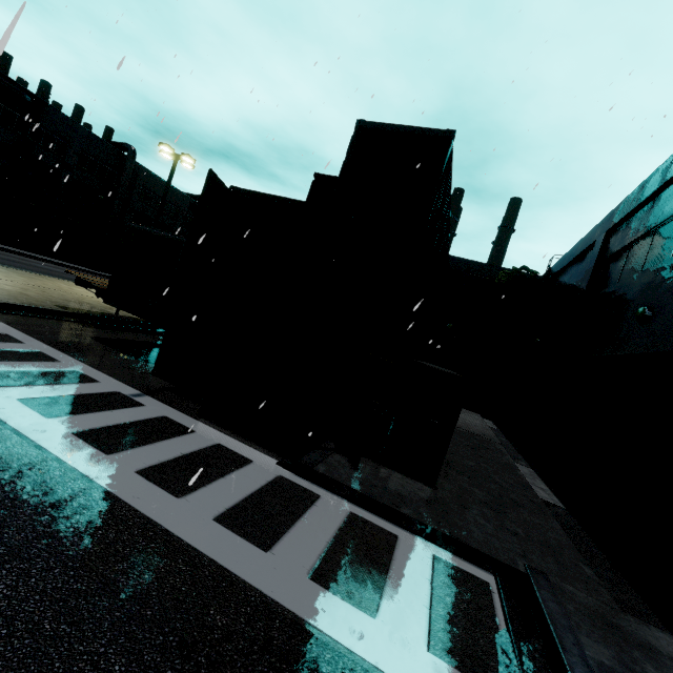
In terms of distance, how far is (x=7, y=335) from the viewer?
28.2 feet

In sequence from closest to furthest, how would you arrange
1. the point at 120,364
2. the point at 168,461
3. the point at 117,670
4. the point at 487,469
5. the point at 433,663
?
the point at 117,670, the point at 433,663, the point at 168,461, the point at 120,364, the point at 487,469

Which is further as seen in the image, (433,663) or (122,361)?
(122,361)

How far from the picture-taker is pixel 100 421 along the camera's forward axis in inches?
231

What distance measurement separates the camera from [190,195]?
5491cm

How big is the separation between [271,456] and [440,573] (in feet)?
11.5

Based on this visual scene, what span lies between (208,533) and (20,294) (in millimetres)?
14284

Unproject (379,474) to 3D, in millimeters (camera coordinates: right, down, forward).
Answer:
(882, 2864, 6969)

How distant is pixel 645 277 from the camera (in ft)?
32.4

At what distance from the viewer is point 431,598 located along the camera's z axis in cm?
421

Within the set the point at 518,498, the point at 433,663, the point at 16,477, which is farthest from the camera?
the point at 518,498

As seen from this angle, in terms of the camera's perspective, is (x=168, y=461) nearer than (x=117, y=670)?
No

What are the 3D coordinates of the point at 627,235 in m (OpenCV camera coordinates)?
(10.54, -3.68, 12.20)

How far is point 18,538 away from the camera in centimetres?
317

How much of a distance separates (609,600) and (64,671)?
6786 millimetres

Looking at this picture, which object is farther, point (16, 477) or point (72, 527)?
point (16, 477)

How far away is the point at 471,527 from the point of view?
5980mm

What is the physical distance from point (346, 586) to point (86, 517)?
9.89 ft

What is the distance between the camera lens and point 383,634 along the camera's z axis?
346 cm

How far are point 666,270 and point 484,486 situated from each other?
745 centimetres

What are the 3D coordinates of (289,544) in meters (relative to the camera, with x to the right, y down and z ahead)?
(-0.60, 2.68, 4.34)

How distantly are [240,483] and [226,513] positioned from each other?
2.82 ft

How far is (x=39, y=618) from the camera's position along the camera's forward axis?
2.57 m
